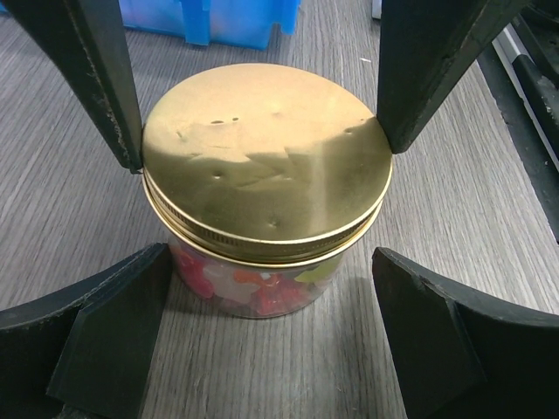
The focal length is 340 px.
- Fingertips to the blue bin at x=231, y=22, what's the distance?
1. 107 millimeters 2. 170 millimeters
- 2
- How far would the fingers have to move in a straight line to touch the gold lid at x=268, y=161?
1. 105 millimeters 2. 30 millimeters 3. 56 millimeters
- 3
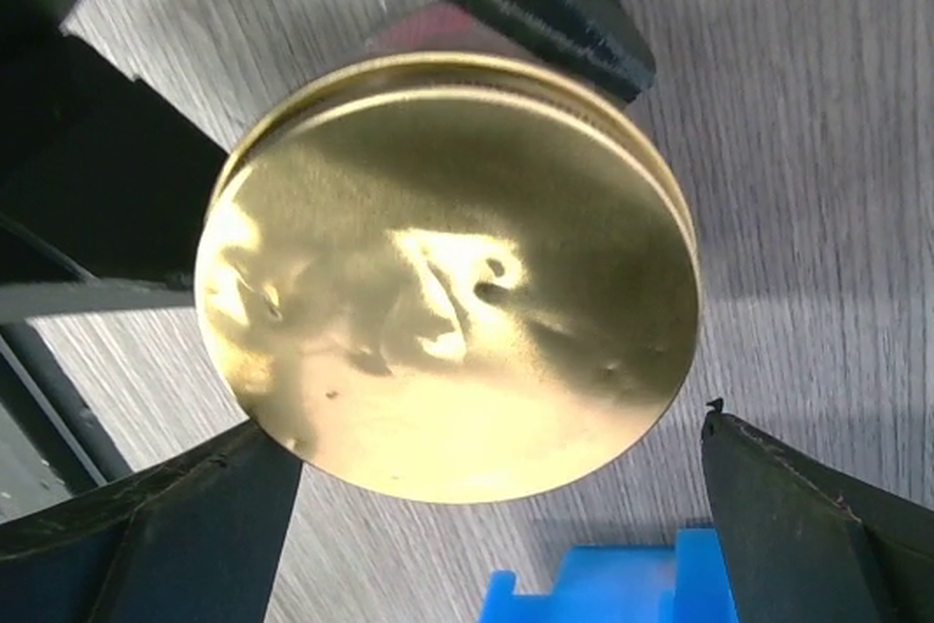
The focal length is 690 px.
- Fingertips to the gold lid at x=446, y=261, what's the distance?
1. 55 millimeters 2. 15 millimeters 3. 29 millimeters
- 1
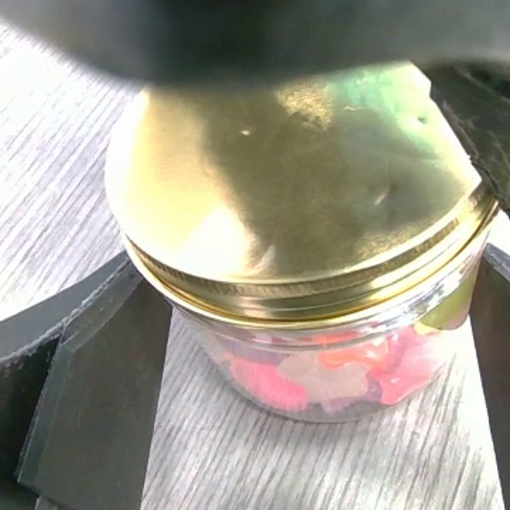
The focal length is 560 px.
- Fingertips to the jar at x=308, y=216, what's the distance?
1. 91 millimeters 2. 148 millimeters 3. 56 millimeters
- 3
